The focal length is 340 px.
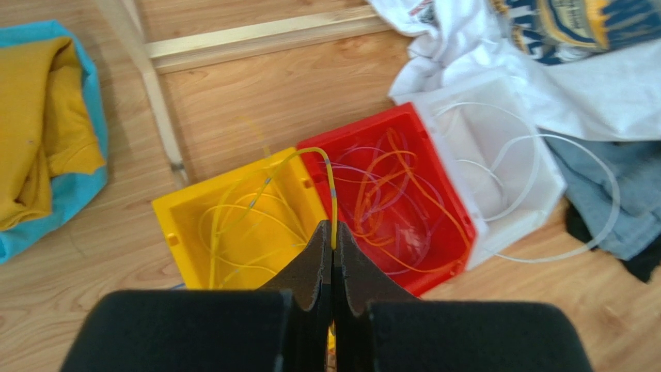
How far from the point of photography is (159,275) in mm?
314

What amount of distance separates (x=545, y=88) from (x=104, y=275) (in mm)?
506

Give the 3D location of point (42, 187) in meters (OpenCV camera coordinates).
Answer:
(-0.222, -0.001, 0.251)

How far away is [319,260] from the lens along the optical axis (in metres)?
0.097

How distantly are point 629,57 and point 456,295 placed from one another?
0.291 m

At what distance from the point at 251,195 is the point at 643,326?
0.528 m

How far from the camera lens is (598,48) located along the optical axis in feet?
1.055

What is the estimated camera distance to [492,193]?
0.409m

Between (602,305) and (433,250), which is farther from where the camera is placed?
(602,305)

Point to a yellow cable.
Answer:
(333, 191)

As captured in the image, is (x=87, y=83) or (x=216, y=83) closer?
(x=87, y=83)

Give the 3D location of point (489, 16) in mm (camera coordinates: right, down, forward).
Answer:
(163, -183, 352)

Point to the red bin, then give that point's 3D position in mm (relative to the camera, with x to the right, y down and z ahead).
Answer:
(439,268), at (102, 77, 327)

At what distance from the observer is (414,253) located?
0.365m

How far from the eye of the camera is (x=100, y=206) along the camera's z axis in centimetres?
31.1

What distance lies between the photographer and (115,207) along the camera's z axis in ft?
1.029

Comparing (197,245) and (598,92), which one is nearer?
(197,245)

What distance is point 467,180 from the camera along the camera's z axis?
0.406m

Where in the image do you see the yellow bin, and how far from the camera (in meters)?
(182, 225), 0.272 meters

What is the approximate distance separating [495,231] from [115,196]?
38.4 cm
